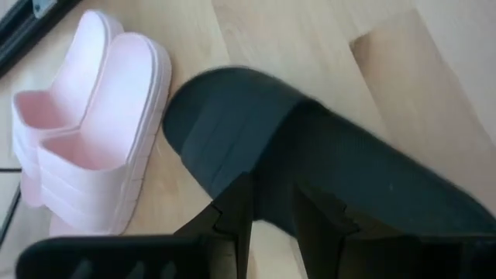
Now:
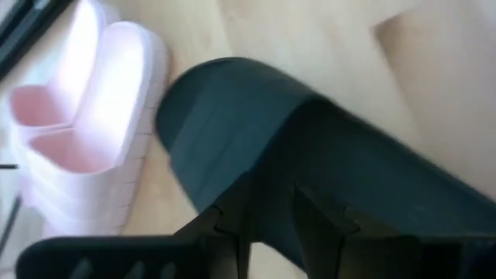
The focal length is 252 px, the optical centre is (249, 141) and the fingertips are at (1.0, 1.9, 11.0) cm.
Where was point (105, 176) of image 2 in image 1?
[115, 173]
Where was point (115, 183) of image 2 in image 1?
[124, 179]
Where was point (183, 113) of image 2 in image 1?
[191, 115]
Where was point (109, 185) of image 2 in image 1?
[119, 182]
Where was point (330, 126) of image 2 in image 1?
[318, 124]
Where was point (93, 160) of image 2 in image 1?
[102, 158]
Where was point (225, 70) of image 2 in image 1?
[229, 77]
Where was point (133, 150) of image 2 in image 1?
[141, 150]
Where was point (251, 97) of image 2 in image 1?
[253, 100]
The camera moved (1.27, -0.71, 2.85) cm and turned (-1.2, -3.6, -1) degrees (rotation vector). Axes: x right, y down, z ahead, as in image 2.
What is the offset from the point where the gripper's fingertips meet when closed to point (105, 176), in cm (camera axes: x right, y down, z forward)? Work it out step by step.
In image 1: (115, 173)
Lens distortion: small
Without the rotation = (115, 173) rotated by (1.2, 3.6, 1) degrees = (134, 165)
Shift in x = 134 - 105 = 29 px
Pixels from centre = 134 - 249 = -115 px
Depth = (focal length * move right - pixels from centre * move ahead) / shift = (252 * 1.27 - (-115) * 2.85) / 29 = (320.04 - (-327.75)) / 29 = 647.79 / 29 = 22.3 cm
Right of the camera ~ -13.0 cm
Down from the camera ~ 3.1 cm
Offset = (right, down, depth) - fingertips = (-13.0, 3.1, 22.3) - (1.0, 1.9, 11.0) = (-14.0, 1.2, 11.3) cm
If I closed now, would that point be between the fingertips? no
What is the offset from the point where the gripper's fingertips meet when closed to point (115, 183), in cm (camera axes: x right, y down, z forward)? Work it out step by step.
In image 1: (124, 179)
Lens distortion: small
Without the rotation = (124, 179) rotated by (1.2, 3.6, 1) degrees = (143, 171)
Shift in x = 143 - 115 = 28 px
Pixels from centre = 143 - 249 = -106 px
Depth = (focal length * move right - pixels from centre * move ahead) / shift = (252 * 1.27 - (-106) * 2.85) / 28 = (320.04 - (-302.1)) / 28 = 622.14 / 28 = 22.2 cm
Right of the camera ~ -12.0 cm
Down from the camera ~ 3.7 cm
Offset = (right, down, depth) - fingertips = (-12.0, 3.7, 22.2) - (1.0, 1.9, 11.0) = (-13.0, 1.8, 11.2) cm
If I closed now, would that point be between the fingertips? no
